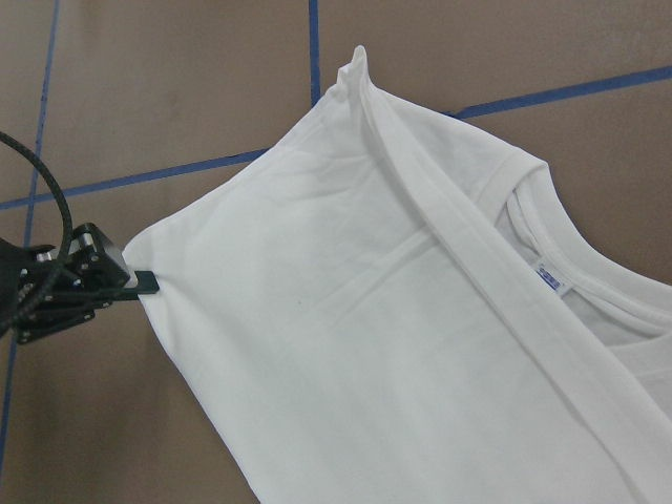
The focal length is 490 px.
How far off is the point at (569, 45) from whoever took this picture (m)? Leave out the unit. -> 0.388
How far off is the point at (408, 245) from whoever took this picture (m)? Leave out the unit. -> 0.404
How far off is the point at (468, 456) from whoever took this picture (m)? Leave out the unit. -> 0.354
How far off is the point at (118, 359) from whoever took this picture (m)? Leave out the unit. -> 0.503
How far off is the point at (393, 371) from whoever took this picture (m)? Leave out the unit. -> 0.387
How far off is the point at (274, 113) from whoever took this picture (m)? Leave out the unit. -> 0.487
